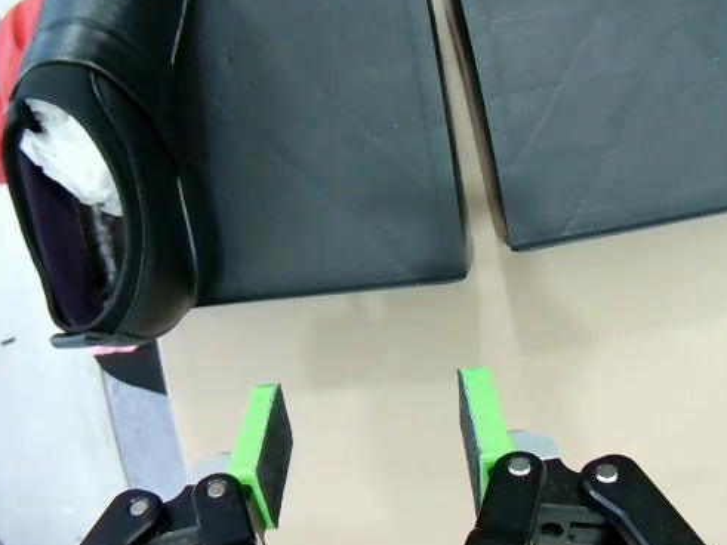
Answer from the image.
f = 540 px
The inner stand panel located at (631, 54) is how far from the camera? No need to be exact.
220 millimeters.

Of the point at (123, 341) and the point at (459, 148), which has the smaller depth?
The point at (123, 341).

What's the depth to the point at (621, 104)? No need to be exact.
228 millimeters.

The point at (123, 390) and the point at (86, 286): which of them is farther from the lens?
The point at (123, 390).

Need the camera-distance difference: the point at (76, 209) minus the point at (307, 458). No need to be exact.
-100 millimeters.

